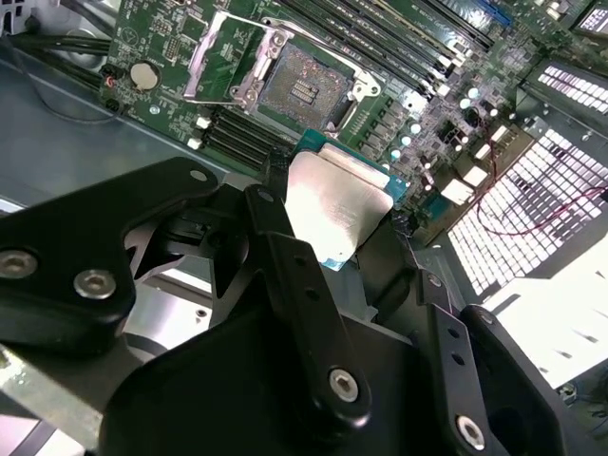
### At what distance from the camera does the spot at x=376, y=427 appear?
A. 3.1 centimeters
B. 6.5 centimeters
B. 6.5 centimeters

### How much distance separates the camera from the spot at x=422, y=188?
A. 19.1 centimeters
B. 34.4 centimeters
B. 34.4 centimeters

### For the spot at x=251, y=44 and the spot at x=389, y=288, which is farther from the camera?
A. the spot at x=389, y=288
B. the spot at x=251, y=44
B. the spot at x=251, y=44

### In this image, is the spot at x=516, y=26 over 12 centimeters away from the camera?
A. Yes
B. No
A. Yes

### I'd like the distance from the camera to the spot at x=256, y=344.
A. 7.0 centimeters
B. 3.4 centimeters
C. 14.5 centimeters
A. 7.0 centimeters

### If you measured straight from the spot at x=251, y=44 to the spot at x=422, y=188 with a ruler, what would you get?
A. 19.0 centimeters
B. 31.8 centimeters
A. 19.0 centimeters

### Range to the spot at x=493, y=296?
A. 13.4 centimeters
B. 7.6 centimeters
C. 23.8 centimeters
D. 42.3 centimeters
C. 23.8 centimeters

